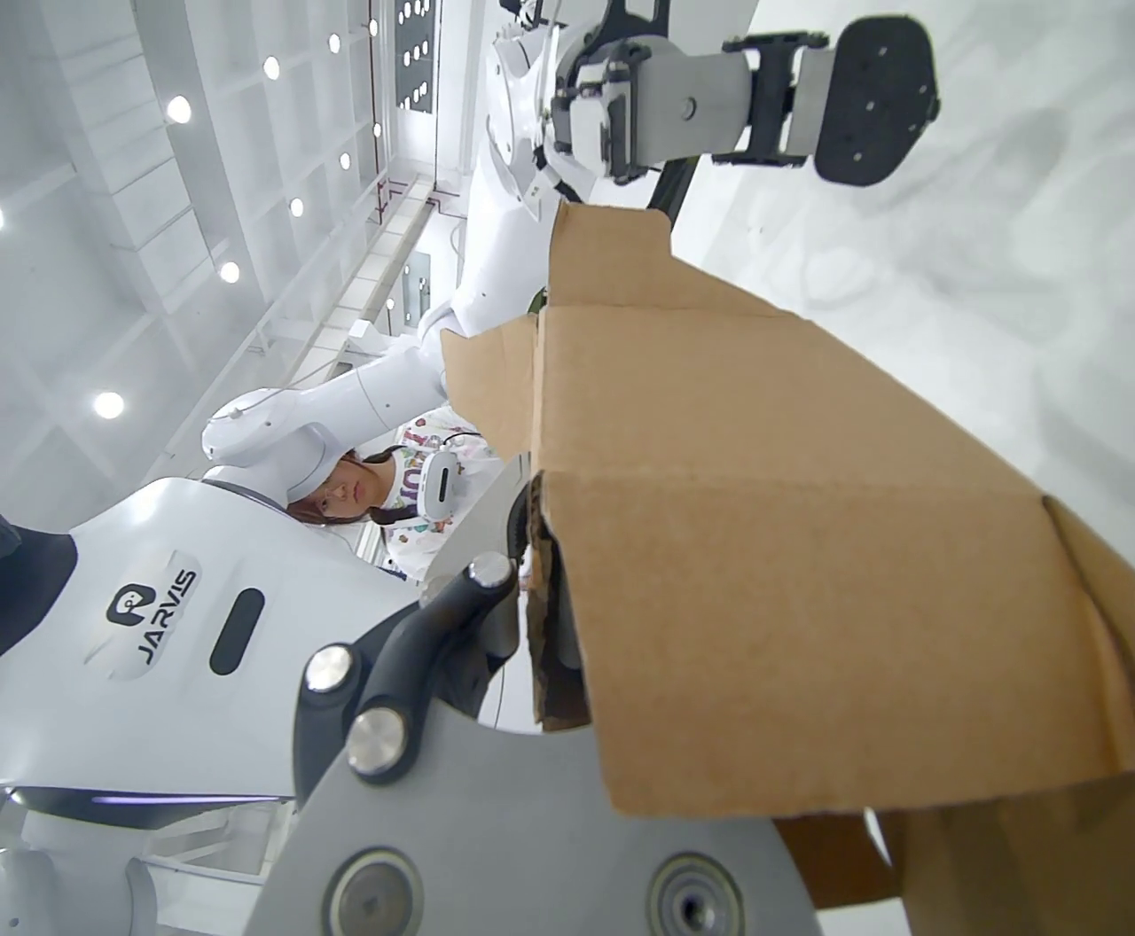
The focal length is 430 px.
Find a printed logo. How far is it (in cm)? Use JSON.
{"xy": [131, 596], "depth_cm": 30.5}
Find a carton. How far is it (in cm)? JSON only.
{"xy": [884, 625], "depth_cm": 4.7}
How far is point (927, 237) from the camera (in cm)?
19.8
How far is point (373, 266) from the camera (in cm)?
595.7
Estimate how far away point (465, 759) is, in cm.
5.3
